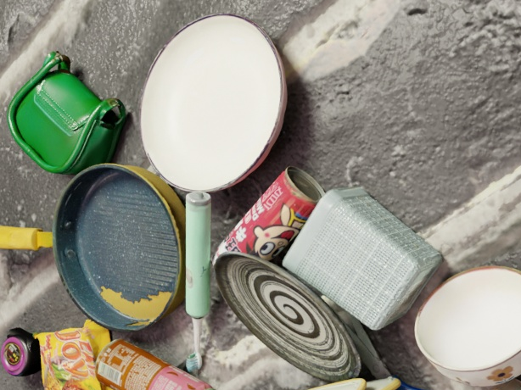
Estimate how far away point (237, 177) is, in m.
0.851
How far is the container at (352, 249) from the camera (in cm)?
73.4
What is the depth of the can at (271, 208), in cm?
80.8
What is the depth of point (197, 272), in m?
0.830
